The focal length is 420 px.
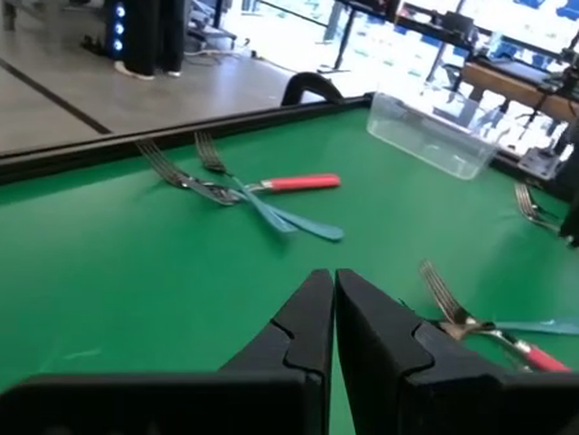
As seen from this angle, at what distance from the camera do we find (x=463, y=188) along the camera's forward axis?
1.866 feet

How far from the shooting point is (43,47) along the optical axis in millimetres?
3193

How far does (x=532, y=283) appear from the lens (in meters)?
0.41

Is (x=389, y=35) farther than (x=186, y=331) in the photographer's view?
Yes

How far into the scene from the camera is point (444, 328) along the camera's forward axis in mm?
311

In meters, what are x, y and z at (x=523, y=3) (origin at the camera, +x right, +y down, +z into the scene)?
(1.976, -1.806, 3.488)

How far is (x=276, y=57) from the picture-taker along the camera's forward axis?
452.3 cm

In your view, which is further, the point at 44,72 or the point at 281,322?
the point at 44,72

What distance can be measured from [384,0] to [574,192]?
4036mm

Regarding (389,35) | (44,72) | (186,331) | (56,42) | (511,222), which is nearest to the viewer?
(186,331)

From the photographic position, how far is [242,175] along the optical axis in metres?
0.44

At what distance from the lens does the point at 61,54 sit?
3185mm

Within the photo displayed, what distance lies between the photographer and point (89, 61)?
320.8 cm

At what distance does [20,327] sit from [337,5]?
4.73 metres

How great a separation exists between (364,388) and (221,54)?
4.62 m

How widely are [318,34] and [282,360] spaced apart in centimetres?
494.1

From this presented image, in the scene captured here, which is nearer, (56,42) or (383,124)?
(383,124)

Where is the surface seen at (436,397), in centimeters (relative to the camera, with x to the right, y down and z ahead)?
(1.7, 2.1, 4.9)

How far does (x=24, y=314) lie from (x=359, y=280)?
0.22 metres

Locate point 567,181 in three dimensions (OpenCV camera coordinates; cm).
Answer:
(43.0, -5.5, 64.0)

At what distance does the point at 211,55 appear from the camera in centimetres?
417.1

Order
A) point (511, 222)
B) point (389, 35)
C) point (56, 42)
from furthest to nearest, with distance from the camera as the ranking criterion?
1. point (389, 35)
2. point (56, 42)
3. point (511, 222)

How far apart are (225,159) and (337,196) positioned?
0.13 metres
